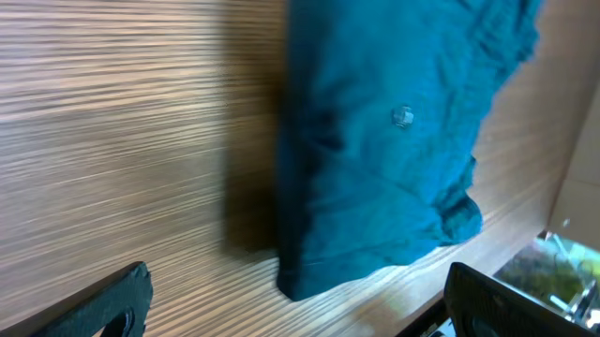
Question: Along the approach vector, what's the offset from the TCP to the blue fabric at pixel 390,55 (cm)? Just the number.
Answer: 11.4

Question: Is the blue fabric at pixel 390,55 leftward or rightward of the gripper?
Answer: right

